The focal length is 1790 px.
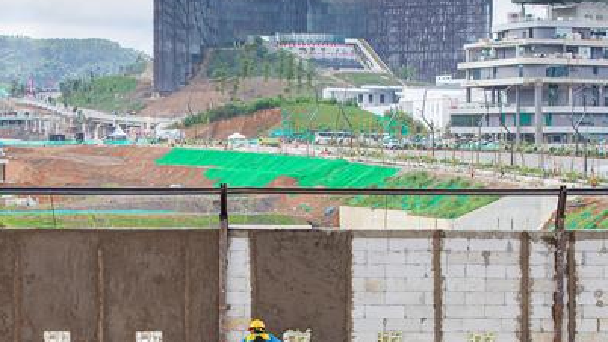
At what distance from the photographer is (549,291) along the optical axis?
908 inches

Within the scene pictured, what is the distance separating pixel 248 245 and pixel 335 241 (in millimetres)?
1114

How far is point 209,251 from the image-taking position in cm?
2319

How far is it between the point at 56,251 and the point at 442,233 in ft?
16.4

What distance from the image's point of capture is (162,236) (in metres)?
23.2

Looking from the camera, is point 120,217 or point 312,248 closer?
point 312,248

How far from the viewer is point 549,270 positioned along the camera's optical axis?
2308 cm

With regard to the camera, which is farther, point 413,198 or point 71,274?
point 413,198

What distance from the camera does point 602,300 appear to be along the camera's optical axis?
76.0 feet

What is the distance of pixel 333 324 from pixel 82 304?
326cm

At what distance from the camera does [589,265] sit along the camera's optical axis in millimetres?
23145

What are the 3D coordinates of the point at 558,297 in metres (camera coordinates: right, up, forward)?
(3.25, -1.61, 22.99)

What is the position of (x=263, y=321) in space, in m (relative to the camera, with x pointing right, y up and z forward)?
(-0.52, -1.94, 23.04)

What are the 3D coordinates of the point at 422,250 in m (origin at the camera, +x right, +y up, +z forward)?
(1.52, -1.02, 23.08)

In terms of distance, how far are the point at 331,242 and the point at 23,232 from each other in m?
4.01

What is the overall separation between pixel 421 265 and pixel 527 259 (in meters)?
1.36

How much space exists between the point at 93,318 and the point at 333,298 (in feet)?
10.2

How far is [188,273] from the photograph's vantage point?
23197 mm

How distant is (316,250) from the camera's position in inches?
913

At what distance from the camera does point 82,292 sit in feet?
76.0

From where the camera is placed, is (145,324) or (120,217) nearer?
(145,324)
